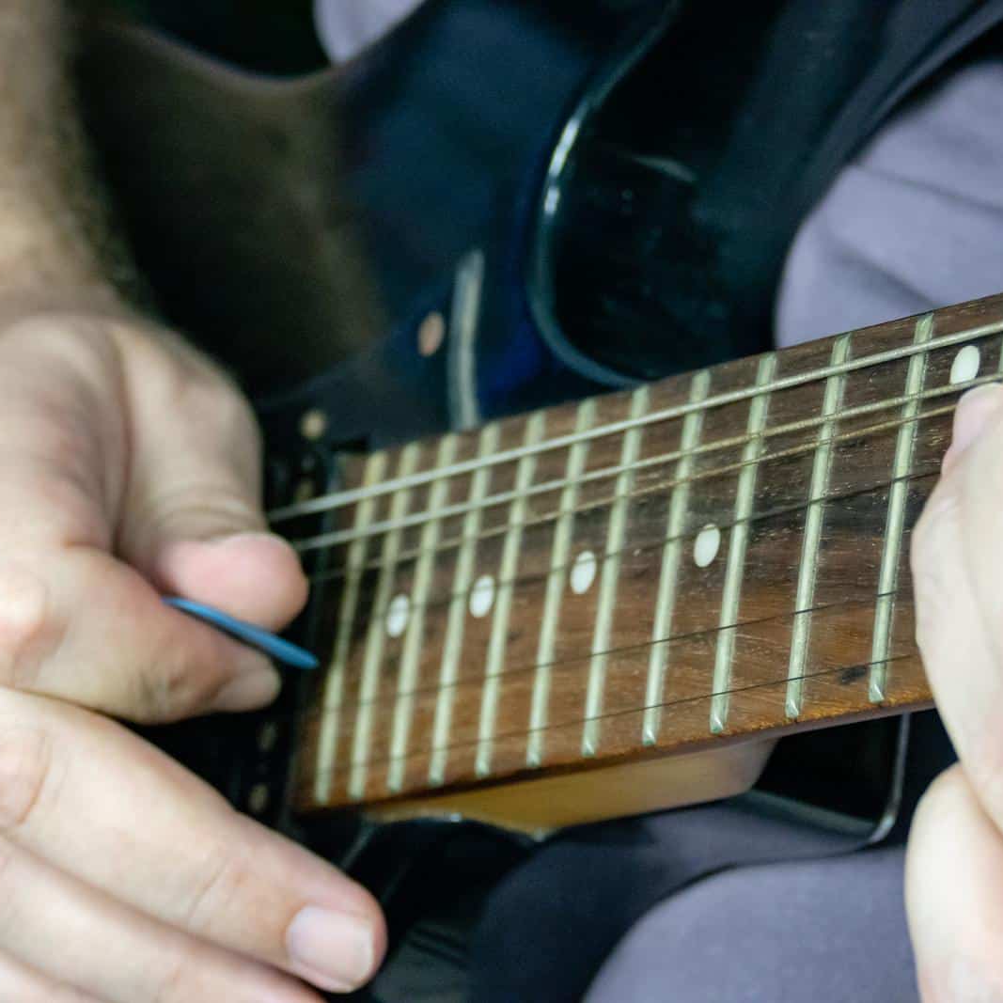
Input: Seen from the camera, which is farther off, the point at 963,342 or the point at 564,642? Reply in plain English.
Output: Comparing the point at 564,642 and the point at 963,342, the more distant object is the point at 564,642.
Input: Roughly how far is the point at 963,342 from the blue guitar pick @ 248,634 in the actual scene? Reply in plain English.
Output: The estimated distance from the blue guitar pick @ 248,634 to the point at 963,342 is 12.4 cm.
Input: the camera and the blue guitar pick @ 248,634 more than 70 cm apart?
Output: no
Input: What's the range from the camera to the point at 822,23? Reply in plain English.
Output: The depth of the point at 822,23 is 30.1 cm.
